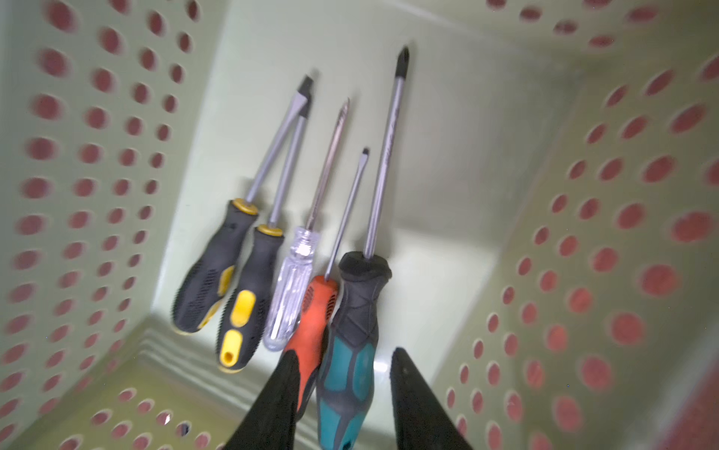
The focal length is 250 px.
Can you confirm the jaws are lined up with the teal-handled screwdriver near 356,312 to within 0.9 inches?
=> Yes.
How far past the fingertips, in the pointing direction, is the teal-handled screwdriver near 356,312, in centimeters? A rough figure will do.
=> Around 4 centimeters to go.
